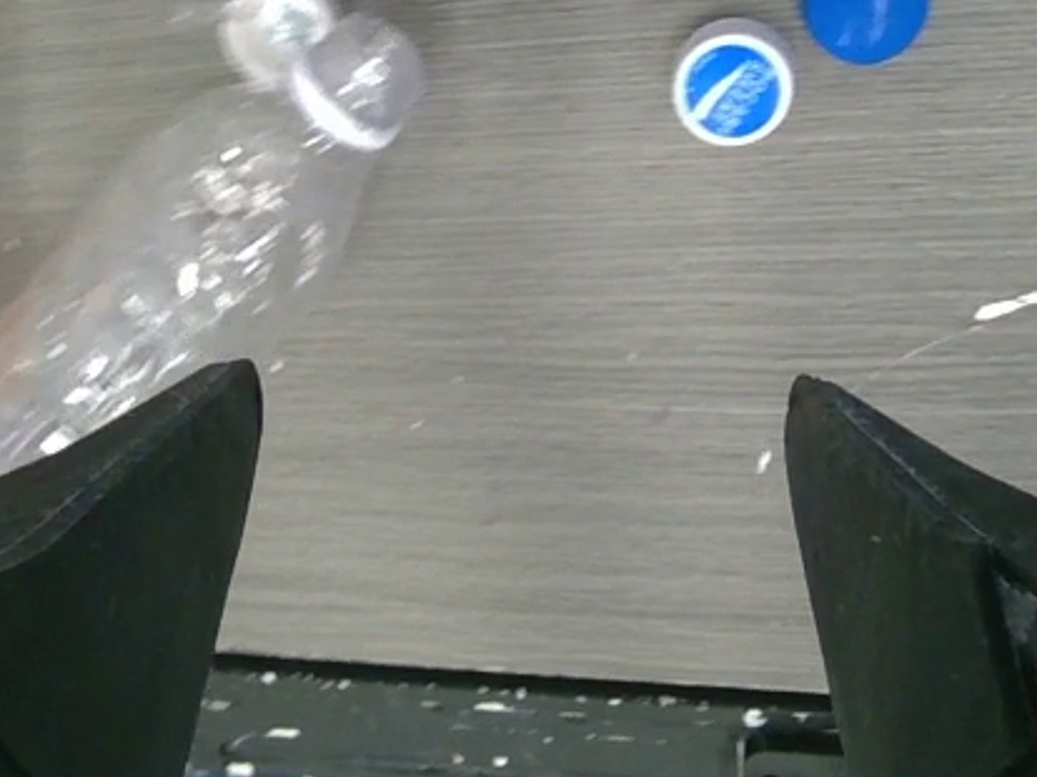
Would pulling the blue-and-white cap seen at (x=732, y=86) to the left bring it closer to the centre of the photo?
yes
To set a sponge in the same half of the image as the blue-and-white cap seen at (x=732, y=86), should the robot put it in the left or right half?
right
